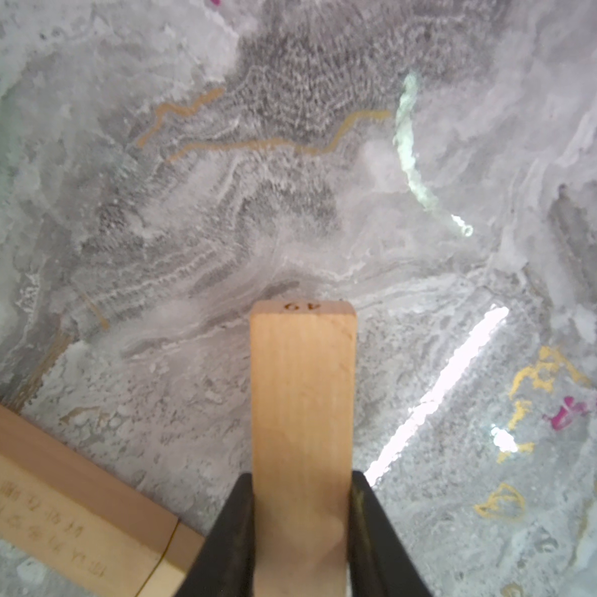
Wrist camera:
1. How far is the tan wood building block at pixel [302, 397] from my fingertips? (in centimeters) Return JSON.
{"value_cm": 3.3}
